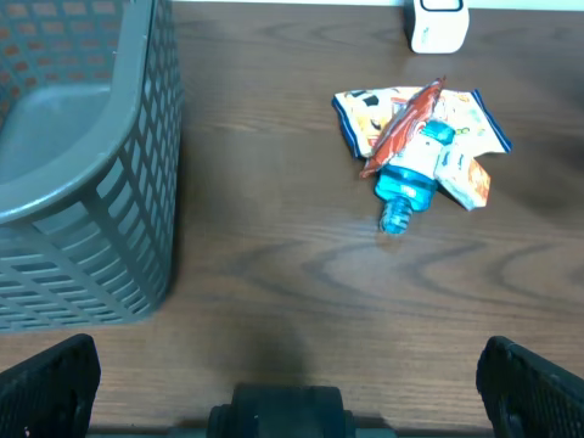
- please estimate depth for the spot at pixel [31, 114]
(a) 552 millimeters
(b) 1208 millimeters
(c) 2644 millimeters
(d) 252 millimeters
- a
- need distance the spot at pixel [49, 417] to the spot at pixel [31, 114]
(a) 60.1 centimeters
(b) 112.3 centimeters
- a
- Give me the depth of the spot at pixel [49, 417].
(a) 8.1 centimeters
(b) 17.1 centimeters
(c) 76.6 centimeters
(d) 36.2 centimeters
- a
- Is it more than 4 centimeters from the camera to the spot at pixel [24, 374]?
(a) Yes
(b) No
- a
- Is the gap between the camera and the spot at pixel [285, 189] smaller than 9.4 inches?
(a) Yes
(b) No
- b
